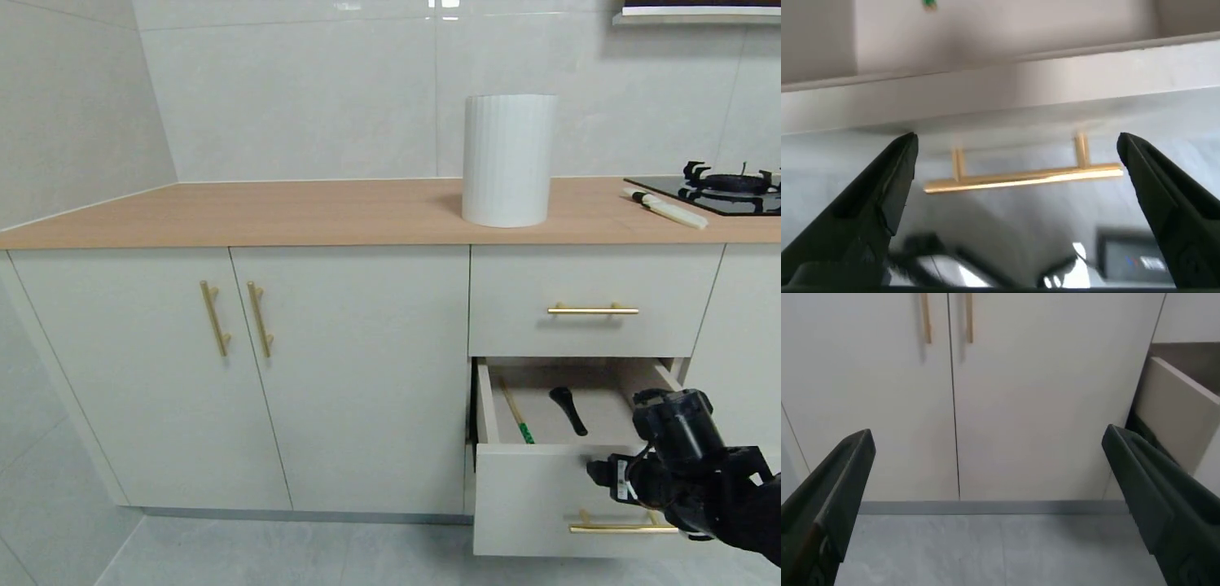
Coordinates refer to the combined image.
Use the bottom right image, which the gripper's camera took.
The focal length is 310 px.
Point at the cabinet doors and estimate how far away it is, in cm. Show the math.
Position in the image: (1044, 381)
Endpoints: (954, 388), (1135, 388)
Size in the image = 1135 - 954 = 181 px
Actual size: about 40.4 cm
Distance from the camera = focal length * actual size / size in the image = 310 * 40.4 / 181 = 69.2 cm
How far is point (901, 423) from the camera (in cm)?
73.9
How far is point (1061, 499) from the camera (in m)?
0.890
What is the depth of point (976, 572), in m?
0.849
